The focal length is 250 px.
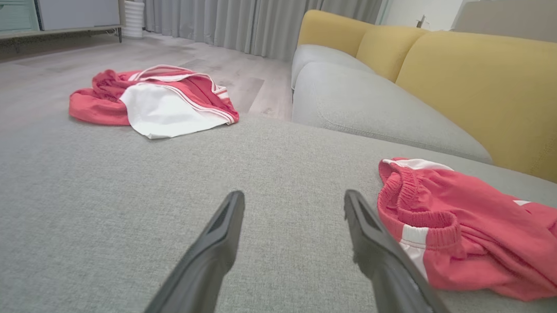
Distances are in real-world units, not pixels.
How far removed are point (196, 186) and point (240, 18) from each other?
3746 millimetres

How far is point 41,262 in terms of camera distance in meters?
0.168

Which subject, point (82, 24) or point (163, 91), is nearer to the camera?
point (163, 91)

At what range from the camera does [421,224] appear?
21.0cm

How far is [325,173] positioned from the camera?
1.021 ft

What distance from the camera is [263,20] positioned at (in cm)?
348.0

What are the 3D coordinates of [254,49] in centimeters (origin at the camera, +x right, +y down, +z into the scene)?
(-32.9, -148.8, 364.2)

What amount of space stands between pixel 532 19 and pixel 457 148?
0.965 meters

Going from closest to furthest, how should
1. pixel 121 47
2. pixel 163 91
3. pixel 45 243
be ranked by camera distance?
pixel 45 243 → pixel 163 91 → pixel 121 47

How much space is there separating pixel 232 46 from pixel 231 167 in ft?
12.236

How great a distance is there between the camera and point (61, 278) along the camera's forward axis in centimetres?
16.2

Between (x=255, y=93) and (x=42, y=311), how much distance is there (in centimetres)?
191.2

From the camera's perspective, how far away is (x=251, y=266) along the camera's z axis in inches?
7.42

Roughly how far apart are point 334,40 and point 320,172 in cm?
271.0

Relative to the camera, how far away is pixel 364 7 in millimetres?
3338

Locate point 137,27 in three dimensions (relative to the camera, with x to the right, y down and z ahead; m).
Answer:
(-1.552, -1.427, 2.927)

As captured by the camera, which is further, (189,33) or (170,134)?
(189,33)

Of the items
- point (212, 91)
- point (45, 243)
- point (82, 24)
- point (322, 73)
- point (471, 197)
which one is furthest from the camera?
point (82, 24)

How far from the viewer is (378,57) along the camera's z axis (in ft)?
6.436

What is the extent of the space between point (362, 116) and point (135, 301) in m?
0.663

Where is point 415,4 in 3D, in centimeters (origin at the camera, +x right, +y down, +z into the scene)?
(123.2, -136.8, 226.1)

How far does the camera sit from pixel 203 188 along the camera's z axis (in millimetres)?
253

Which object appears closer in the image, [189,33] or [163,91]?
[163,91]
